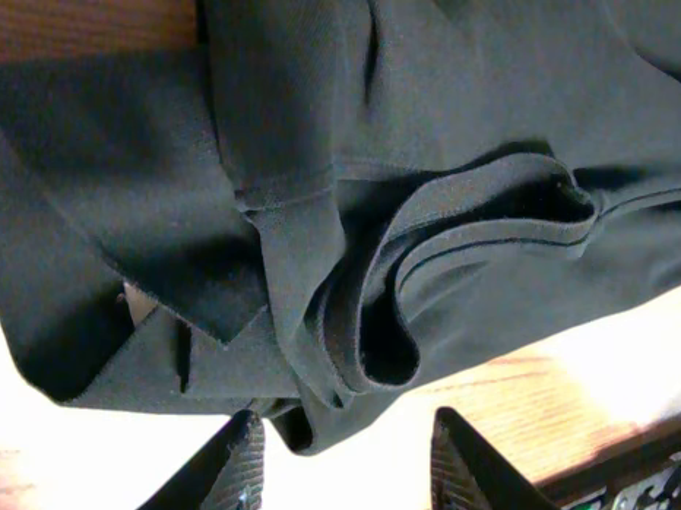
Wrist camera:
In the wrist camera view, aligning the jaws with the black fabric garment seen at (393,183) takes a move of 0.9in to the right and 0.7in up.
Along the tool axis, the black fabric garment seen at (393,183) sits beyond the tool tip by 4.4in.
